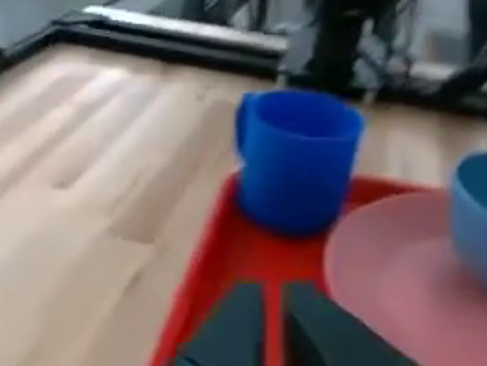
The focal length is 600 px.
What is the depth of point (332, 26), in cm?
69.8
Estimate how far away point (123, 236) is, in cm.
45.6
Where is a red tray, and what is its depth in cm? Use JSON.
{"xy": [242, 255], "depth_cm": 44.0}
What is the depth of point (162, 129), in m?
0.624
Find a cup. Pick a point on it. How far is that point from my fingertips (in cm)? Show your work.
Where the fingertips would meet: pixel (278, 312), depth ≈ 11.0 cm
Cup: pixel (312, 183), depth ≈ 43.7 cm
Forward = object depth − fingertip depth = 43.7 − 11.0 = 32.7 cm
Right of the fingertips ≈ 5.5 cm
Down from the fingertips ≈ -3.7 cm
Straight-line distance = √(forward² + right² + down²) = √(32.7² + 5.5² + (-3.7)²) = 33.4 cm
